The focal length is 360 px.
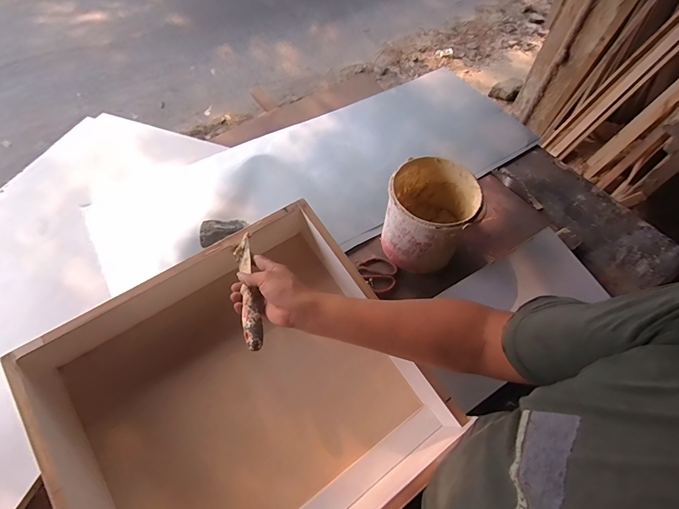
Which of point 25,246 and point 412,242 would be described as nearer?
point 412,242

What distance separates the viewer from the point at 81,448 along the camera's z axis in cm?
53.3

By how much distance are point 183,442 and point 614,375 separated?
59.6cm

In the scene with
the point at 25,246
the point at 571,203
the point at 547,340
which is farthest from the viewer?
the point at 571,203

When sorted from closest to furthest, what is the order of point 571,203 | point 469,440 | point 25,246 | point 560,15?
point 469,440, point 25,246, point 571,203, point 560,15

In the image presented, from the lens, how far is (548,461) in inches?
9.97

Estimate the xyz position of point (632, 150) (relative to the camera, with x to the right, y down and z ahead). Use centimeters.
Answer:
(145.9, -51.8, 177.3)

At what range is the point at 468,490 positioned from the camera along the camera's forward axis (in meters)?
0.355

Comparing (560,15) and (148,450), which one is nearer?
(148,450)

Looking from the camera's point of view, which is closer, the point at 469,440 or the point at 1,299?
the point at 469,440

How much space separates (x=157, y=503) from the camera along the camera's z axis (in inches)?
21.31

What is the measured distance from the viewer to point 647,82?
5.422 feet

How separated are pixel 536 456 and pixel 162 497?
21.60 inches

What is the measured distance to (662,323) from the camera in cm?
25.1

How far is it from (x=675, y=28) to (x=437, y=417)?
1.831 metres

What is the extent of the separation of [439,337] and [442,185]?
1.449 feet

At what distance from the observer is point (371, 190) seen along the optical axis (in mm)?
958

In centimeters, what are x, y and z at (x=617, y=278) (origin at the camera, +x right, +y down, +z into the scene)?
(62.7, 5.5, 80.4)

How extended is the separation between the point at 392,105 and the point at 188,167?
0.638 metres

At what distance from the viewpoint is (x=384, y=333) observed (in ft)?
1.530

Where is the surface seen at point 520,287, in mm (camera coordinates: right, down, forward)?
(398, 73, 785)

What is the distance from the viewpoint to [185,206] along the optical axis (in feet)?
2.877

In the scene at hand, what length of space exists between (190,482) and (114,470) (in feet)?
0.374
